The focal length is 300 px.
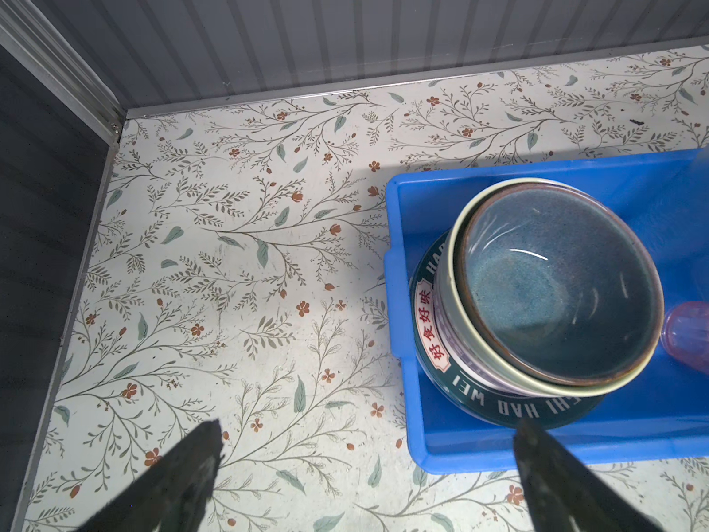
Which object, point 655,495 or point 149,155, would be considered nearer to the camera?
point 655,495

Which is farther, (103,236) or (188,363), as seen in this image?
(103,236)

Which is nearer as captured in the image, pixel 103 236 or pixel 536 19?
pixel 103 236

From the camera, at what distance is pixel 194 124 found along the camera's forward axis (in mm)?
482

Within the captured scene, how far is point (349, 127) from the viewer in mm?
456

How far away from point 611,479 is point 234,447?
37.0 centimetres

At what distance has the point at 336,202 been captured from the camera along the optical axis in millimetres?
411

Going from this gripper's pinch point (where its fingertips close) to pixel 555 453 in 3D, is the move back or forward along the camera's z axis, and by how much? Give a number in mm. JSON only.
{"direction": "back", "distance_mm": 19}

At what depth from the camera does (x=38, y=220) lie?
0.410 meters

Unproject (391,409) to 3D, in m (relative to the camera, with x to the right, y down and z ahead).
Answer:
(0.040, 0.141, 0.313)

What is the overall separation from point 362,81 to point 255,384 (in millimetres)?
454

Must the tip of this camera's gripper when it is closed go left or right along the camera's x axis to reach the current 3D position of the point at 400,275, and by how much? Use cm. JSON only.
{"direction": "right", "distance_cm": 3.9}

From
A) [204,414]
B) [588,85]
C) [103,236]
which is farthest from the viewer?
[588,85]

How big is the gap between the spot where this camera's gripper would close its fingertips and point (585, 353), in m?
0.205

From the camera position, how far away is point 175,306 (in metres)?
0.376

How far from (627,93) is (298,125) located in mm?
500

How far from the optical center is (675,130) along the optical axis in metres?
0.408

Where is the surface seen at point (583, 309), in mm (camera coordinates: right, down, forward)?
(191, 34, 243)

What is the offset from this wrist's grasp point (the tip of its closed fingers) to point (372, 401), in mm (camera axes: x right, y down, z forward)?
(17, 84, 224)

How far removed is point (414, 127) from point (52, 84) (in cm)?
52.8

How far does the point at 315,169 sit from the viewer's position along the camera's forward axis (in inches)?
17.04

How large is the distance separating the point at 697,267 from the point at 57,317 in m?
0.799

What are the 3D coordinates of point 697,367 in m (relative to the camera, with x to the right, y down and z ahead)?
(0.330, 0.091, 0.275)

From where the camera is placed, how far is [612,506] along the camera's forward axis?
0.060 meters

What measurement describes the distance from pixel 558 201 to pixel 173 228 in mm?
448

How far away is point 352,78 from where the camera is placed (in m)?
0.520

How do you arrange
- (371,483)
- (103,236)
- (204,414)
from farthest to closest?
(103,236), (204,414), (371,483)
